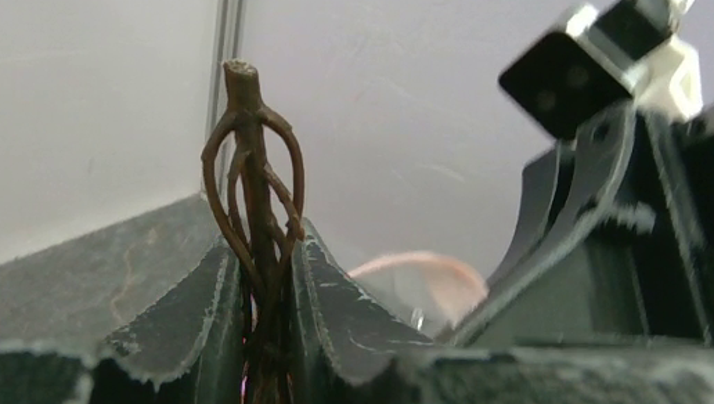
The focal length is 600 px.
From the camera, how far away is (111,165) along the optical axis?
2.501ft

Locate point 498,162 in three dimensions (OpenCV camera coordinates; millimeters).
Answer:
(153, -45, 684)

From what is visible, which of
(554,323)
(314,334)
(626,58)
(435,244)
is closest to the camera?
(314,334)

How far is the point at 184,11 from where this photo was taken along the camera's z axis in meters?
0.77

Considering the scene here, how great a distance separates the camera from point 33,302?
0.61m

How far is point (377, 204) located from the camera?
78.6cm

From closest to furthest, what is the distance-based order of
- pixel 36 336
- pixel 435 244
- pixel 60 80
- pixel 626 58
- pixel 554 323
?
1. pixel 554 323
2. pixel 626 58
3. pixel 36 336
4. pixel 60 80
5. pixel 435 244

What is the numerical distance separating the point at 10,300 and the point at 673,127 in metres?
0.63

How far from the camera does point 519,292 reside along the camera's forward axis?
0.17 metres

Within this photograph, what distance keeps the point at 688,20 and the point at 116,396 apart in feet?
2.05

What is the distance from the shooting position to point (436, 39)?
68.3cm

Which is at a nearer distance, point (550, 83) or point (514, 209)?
point (550, 83)

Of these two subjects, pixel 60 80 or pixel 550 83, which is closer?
pixel 550 83

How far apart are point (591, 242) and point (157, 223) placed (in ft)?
2.31

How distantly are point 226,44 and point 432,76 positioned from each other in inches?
12.54

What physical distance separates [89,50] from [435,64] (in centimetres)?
40.9

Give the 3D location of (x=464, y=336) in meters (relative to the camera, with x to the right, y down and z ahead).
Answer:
(0.026, 0.034, 0.160)

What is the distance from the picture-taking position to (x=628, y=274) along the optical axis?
189 mm

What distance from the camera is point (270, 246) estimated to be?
0.380 feet

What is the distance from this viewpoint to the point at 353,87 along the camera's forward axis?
2.491 ft

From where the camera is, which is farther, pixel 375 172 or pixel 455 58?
pixel 375 172

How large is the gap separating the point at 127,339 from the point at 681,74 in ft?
0.71

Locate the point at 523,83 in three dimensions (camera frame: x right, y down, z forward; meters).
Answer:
(0.067, -0.049, 0.251)
